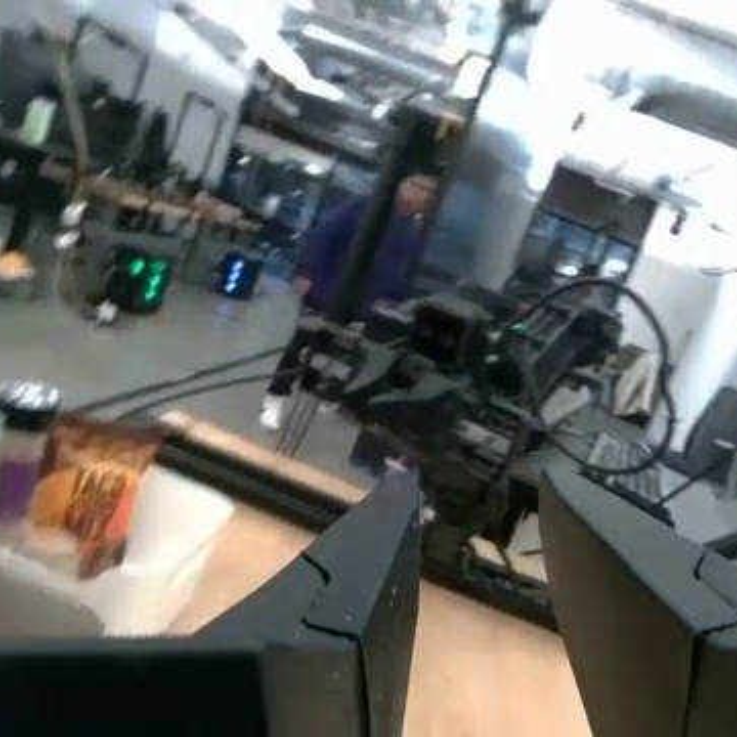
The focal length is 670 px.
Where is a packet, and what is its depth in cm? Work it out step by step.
Pixel: (101, 451)
Opposite edges: (41, 476), (132, 506)
Size in pixels = sqrt((132 - 41)^2 + (506 - 476)^2) = 96 px
True size: about 6.2 cm
Depth = focal length * true size / size in pixels = 670 * 6.2 / 96 = 43.3 cm
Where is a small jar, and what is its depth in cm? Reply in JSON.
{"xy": [27, 400], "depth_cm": 45.6}
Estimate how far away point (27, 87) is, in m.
3.917
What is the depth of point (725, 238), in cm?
470.4
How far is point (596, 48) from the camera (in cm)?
393.6
